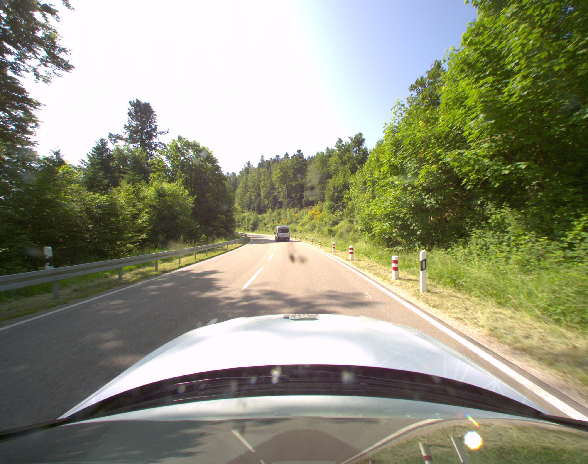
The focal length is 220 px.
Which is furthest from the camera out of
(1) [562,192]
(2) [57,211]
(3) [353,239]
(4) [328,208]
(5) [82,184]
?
(4) [328,208]

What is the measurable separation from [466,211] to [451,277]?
3974mm

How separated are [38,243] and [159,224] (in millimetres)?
10061

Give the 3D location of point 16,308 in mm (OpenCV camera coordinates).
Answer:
(-6126, 1668, 4780)

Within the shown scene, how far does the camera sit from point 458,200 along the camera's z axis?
9053mm

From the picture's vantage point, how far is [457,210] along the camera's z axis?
8.74 m

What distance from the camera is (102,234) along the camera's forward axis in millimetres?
13570

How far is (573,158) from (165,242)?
82.3ft

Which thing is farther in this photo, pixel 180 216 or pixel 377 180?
pixel 180 216

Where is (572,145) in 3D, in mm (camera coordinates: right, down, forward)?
(7694, -2356, 6182)

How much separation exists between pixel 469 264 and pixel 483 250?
3.25 ft

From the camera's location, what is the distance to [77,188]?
12975 mm

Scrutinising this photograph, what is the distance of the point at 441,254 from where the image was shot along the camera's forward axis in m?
7.92

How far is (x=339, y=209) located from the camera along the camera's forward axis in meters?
38.4

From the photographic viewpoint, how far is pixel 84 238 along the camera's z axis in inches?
494

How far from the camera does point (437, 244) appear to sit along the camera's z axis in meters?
9.02

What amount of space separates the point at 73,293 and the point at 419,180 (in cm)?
1180

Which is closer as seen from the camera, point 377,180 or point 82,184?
point 377,180

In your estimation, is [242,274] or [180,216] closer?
[242,274]

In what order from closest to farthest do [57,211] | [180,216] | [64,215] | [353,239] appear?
[57,211], [64,215], [353,239], [180,216]

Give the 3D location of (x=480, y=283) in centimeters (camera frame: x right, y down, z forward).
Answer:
(461, 133, 557)

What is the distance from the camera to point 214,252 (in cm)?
1806

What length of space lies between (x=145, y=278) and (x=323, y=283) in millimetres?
6455
